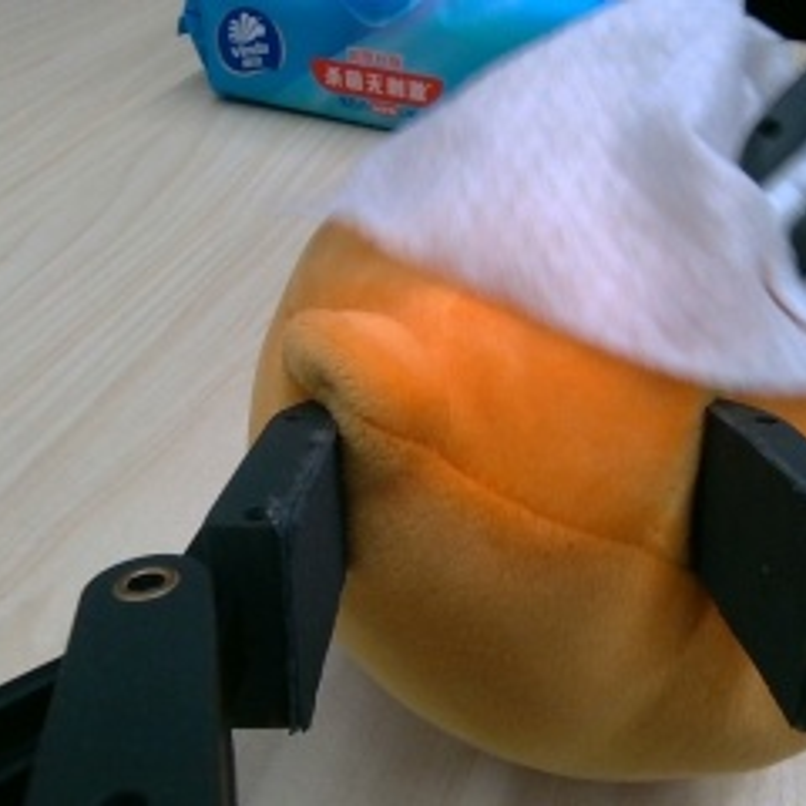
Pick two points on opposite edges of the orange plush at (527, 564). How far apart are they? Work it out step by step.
True size ≈ 5.4 cm
Edges: (453, 731), (619, 360)
Size in the image = √((619 - 453)² + (731 - 360)²) = 406 px
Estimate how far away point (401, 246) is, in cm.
9.6
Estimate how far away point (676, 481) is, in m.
0.088
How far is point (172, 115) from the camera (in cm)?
34.0
